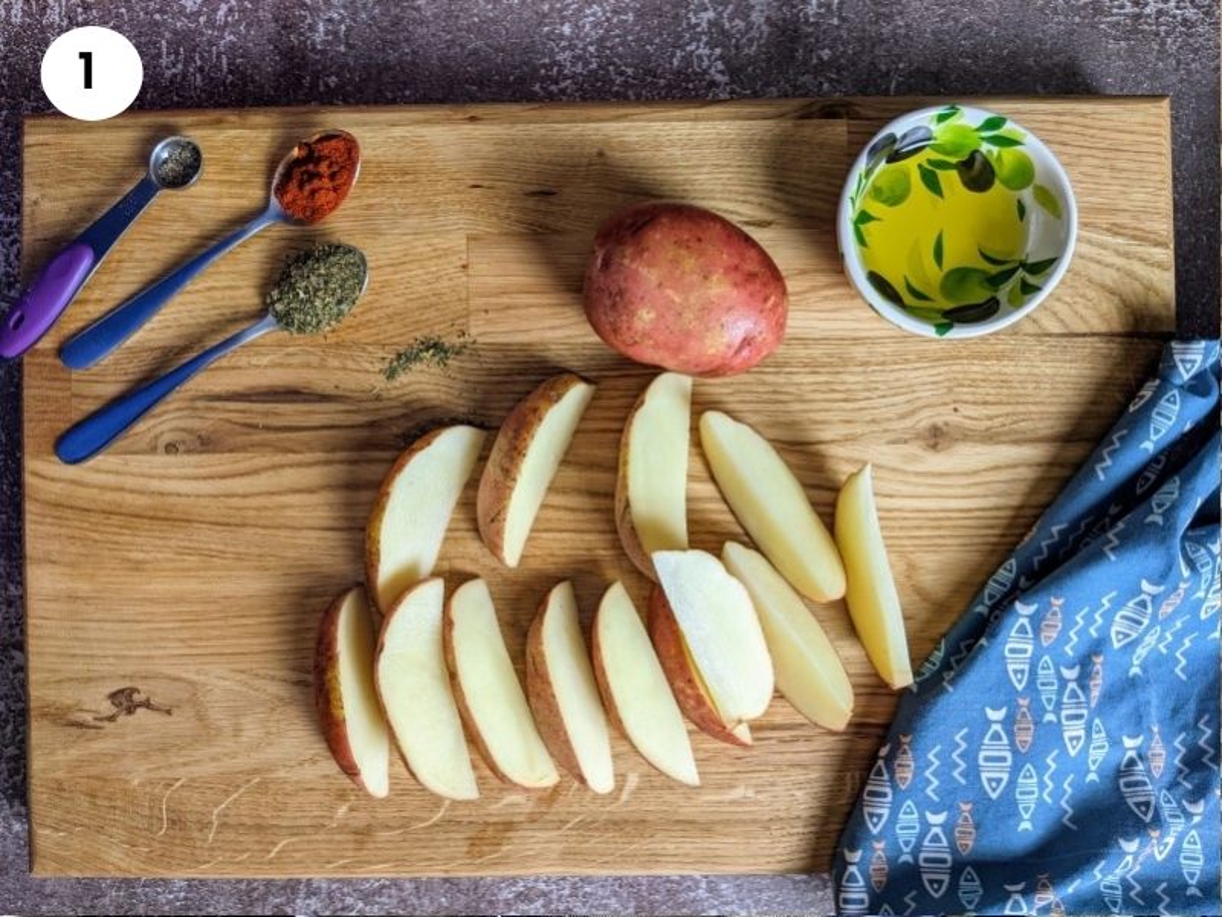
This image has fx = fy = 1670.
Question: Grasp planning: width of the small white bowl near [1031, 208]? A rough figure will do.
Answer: Roughly 9 centimeters.

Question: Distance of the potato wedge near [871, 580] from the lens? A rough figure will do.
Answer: Roughly 65 centimeters.

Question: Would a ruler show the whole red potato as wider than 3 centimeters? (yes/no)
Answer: Yes.

